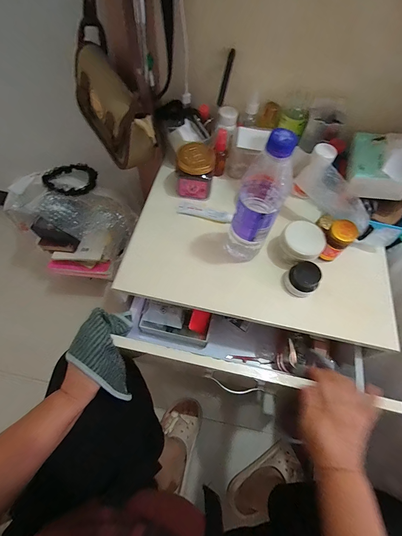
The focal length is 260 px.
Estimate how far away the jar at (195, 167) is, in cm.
49.3
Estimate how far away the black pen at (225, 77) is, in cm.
45.8
